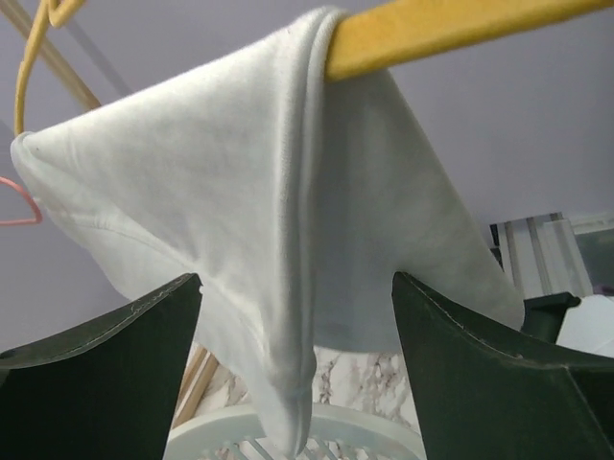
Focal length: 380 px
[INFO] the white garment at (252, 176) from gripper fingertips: 49 mm.
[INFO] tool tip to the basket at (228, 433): 234 mm.
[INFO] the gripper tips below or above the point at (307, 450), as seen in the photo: Above.
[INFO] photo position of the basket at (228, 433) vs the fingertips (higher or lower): Lower.
